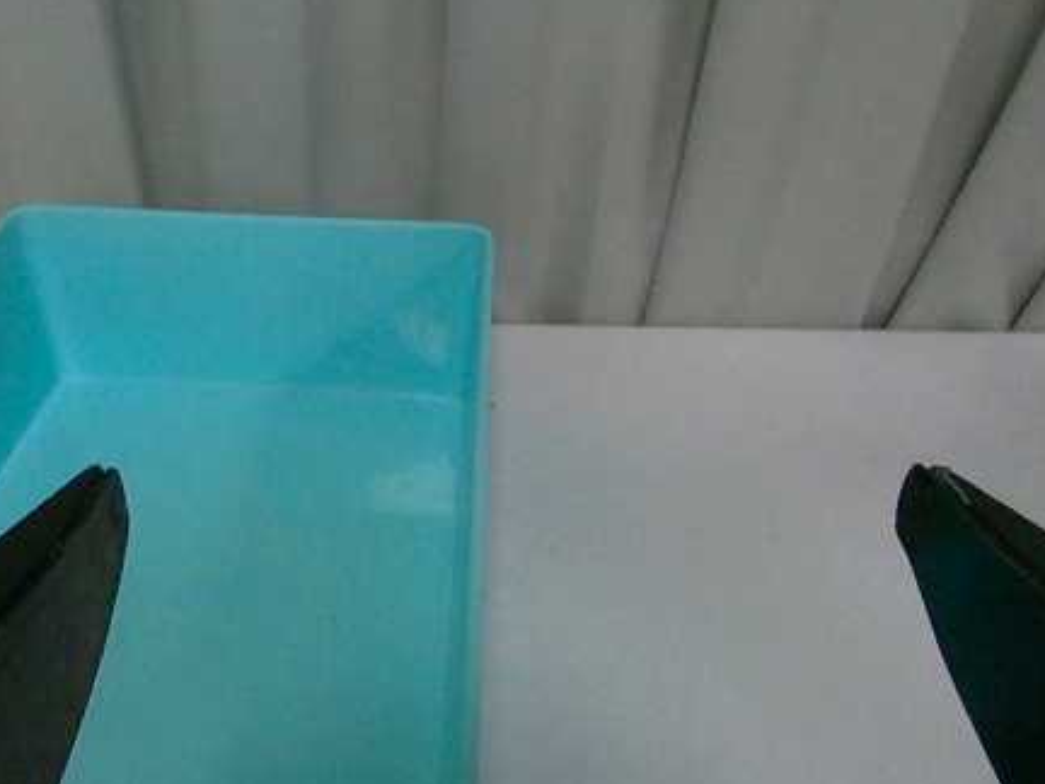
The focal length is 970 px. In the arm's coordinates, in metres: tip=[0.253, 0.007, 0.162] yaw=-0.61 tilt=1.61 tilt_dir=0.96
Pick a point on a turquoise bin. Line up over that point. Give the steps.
Turquoise bin: pixel (276, 376)
Spot straight below the gripper: below the picture
Gap right in the picture ≈ -0.074 m
Gap up in the picture ≈ 0.352 m
Picture right, in the arm's axes = (cos(yaw), sin(yaw)) = (cos(-0.61), sin(-0.61)) = (0.820, -0.573)
Picture up, in the arm's axes = (-sin(yaw), cos(yaw)) = (0.573, 0.820)
Move = gap right · picture right + gap up · picture up = -0.074 · (0.820, -0.573) + 0.352 · (0.573, 0.820) = (0.141, 0.331) m
Target = tip + move = (0.253, 0.007) + (0.141, 0.331) = (0.394, 0.338) m
Distance to move = √(0.141² + 0.331²) = 0.360 m
Already lined up (within 0.02 m)? 0.360 ≥ 0.02, so no
